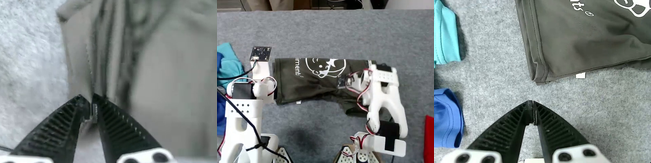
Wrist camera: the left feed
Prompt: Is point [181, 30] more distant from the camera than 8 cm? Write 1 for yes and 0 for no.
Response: 1

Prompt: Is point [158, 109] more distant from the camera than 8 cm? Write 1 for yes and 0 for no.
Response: 1

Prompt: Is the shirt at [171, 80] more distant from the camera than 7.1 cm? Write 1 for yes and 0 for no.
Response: 1

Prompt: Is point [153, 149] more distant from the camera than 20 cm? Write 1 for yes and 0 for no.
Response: 0

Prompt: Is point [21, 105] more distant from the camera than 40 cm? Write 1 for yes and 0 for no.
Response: 0

